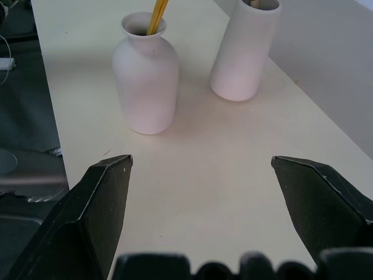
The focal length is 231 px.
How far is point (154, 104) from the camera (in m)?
0.27
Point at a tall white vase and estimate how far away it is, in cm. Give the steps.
Pixel: (244, 53)
Opposite edges: (222, 41), (267, 54)
Size in pixels = √((267 − 222)² + (54 − 41)²) = 47 px
True size ≈ 6.5 cm
Depth = focal length × true size / size in pixels = 231 × 6.5 / 47 = 31.9 cm
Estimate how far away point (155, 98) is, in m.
0.27
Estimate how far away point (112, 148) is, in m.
0.30
